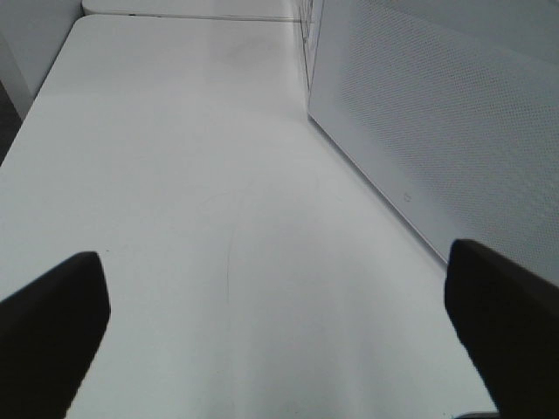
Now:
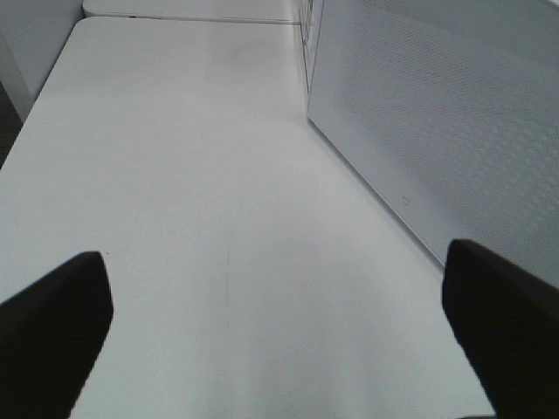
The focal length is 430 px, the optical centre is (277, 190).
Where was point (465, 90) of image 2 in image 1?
[467, 86]
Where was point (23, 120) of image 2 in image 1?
[22, 119]
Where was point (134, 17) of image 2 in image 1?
[133, 15]
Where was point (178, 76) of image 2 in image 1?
[178, 74]
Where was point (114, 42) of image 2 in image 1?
[114, 40]
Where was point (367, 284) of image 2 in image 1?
[368, 282]
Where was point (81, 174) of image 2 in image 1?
[81, 172]
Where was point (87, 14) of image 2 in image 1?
[87, 12]
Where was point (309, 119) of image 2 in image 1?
[310, 116]
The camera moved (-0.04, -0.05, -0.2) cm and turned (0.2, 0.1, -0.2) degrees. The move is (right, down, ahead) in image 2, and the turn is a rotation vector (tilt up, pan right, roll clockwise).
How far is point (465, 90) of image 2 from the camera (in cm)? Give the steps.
Match in image 1: (467, 86)
Lens distortion: small
Without the rotation = (467, 86) rotated by (-0.2, -0.1, 0.2) degrees = (466, 88)
Shift in y = 88 - 90 = -2 px, too small to triangulate
Estimated depth ≈ 31.6 cm
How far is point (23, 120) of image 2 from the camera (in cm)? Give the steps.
Match in image 1: (22, 119)
Lens distortion: small
Without the rotation = (22, 119) rotated by (-0.2, -0.1, 0.2) degrees = (21, 120)
Shift in x = 21 - 23 = -2 px, too small to triangulate
Estimated depth ≈ 57.2 cm
